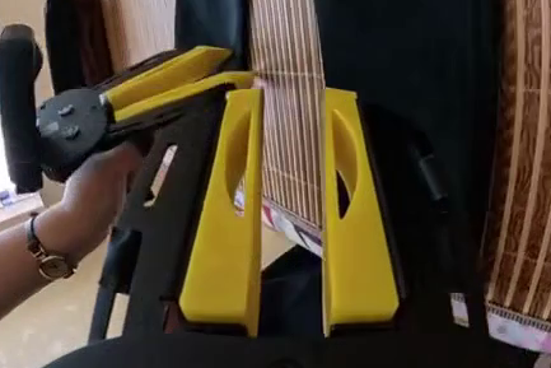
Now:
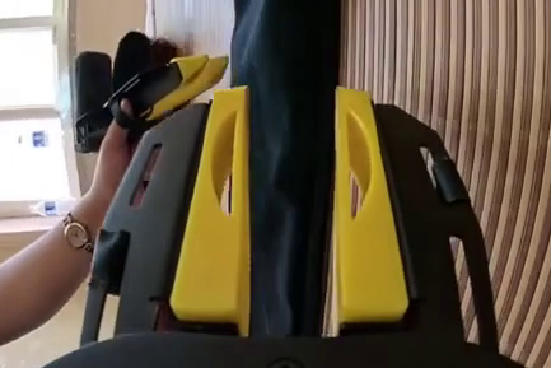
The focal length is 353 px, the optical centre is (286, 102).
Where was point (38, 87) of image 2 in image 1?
out of view
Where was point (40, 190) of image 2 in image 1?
out of view
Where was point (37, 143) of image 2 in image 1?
out of view
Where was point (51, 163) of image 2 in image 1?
out of view
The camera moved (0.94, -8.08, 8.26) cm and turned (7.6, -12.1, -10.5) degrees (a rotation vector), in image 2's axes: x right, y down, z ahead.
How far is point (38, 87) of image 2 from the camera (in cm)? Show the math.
Match in image 1: out of view, so can't triangulate
Depth ≈ 136.5 cm
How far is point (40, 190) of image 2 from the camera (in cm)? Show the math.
Match in image 1: out of view, so can't triangulate
Depth ≈ 138.0 cm
